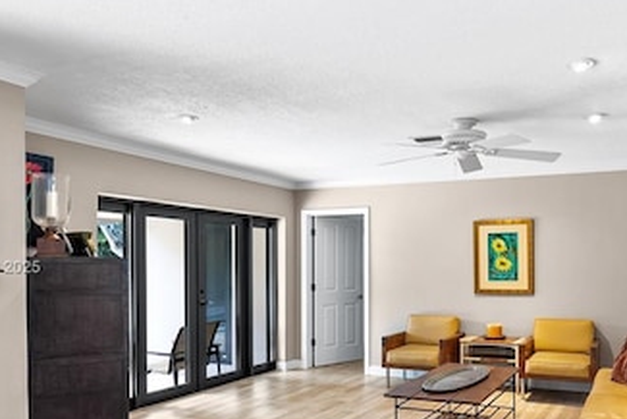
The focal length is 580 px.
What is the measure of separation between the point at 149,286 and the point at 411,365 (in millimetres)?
2780

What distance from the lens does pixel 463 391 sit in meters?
3.92

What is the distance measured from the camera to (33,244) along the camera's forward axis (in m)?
3.94

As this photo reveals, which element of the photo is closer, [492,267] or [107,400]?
[107,400]

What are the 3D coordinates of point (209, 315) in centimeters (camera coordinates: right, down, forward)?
(-110, 118, 661)

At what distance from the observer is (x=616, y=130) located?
4.53m

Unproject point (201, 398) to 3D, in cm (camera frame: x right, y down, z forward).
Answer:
(-112, 195, 610)

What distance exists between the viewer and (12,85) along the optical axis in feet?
12.1

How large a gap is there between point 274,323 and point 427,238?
2.24m

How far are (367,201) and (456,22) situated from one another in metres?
4.64

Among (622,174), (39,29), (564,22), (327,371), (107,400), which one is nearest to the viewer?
(564,22)

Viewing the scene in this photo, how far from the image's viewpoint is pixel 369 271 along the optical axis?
7.21 meters

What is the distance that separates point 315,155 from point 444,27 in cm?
319

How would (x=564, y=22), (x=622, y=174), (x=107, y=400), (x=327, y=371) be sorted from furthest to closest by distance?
(x=327, y=371) > (x=622, y=174) > (x=107, y=400) > (x=564, y=22)

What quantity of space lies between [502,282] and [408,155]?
1.86 metres

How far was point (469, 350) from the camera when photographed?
610 centimetres

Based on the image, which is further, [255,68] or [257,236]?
[257,236]

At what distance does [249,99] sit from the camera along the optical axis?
13.5 feet

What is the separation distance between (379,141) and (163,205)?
2.32 m

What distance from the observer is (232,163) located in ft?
21.2

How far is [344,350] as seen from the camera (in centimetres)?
804

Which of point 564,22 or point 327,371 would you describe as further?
point 327,371

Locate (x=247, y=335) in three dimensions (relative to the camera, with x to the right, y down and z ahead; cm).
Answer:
(-75, 152, 713)
